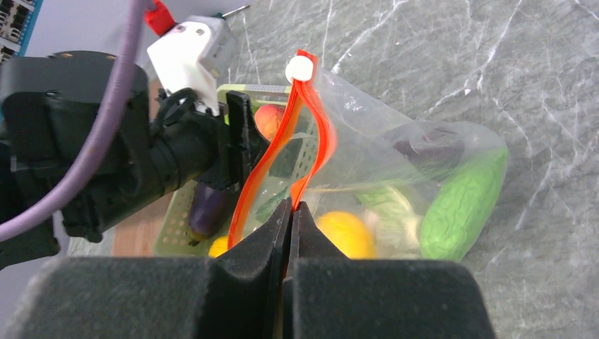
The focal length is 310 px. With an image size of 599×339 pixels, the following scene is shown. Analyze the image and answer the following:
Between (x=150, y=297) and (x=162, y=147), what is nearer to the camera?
(x=150, y=297)

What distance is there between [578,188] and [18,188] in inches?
18.30

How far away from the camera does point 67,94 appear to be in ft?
0.51

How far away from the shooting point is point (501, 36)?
15.39 inches

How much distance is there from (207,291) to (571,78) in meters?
0.45

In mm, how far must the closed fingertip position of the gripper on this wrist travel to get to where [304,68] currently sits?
80

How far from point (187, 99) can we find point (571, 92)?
403 mm

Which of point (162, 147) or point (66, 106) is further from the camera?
point (162, 147)

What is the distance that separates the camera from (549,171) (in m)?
0.33

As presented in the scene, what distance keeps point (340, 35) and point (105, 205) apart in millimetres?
452

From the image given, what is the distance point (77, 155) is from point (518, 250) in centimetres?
39.4

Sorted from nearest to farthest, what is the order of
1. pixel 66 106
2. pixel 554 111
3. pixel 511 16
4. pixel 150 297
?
pixel 150 297
pixel 66 106
pixel 554 111
pixel 511 16

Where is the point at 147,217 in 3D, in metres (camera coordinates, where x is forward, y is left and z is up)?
(0.612, 0.317, -0.100)

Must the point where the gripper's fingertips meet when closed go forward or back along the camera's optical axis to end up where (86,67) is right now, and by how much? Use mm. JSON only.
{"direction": "forward", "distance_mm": 22}

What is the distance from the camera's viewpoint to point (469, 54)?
405mm

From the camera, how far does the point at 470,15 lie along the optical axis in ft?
1.38

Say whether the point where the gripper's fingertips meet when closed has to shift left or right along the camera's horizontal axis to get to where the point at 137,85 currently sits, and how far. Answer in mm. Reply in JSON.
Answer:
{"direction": "left", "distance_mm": 90}

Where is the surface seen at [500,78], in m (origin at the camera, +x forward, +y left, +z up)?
(0.377, -0.242, 0.111)

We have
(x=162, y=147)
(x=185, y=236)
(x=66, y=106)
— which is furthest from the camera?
(x=185, y=236)

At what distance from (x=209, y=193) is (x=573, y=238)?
1.471ft

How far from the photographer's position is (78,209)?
0.20m

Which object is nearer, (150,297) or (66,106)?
(150,297)

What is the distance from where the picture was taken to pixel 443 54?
1.386ft

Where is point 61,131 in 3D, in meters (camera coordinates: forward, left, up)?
(0.164, 0.132, 0.020)

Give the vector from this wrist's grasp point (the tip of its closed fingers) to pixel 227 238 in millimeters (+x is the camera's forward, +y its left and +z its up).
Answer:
(304, 110, -85)

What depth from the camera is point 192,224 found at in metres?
0.48

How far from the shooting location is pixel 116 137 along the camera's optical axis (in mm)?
179
